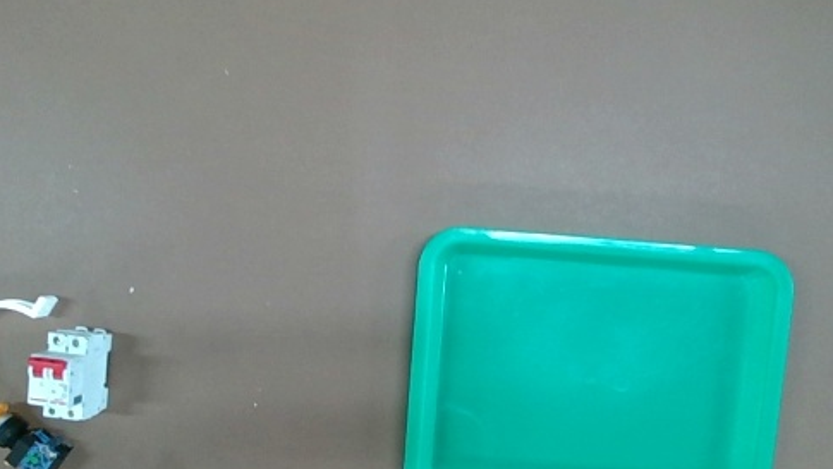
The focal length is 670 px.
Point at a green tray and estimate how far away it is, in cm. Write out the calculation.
Location: (596, 378)
Edge pixels: (409, 369), (782, 398)
Apparent span = sqrt((782 - 409)^2 + (398 - 369)^2) = 374 px
True span ≈ 33.8 cm
Depth = focal length * true span / apparent span = 670 * 33.8 / 374 = 60.6 cm
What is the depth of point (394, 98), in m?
0.601
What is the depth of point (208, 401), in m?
0.632
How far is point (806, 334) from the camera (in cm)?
61.0
